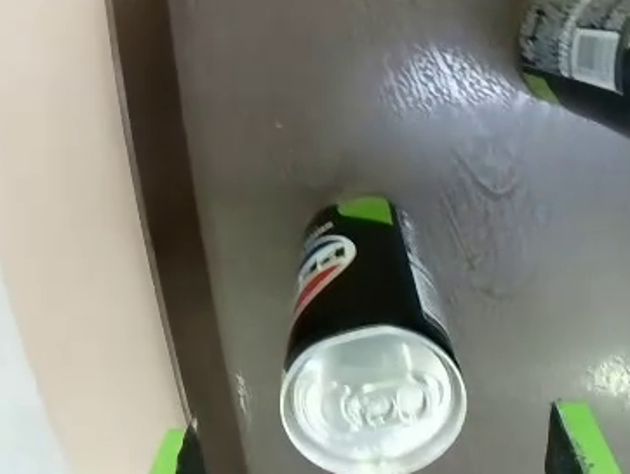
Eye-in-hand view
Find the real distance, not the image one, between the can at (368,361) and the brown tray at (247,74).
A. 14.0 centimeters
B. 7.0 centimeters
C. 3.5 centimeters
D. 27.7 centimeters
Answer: A
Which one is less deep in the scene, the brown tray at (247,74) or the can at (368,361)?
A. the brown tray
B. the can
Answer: B
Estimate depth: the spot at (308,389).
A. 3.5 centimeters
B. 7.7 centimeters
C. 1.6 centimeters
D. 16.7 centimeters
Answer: D
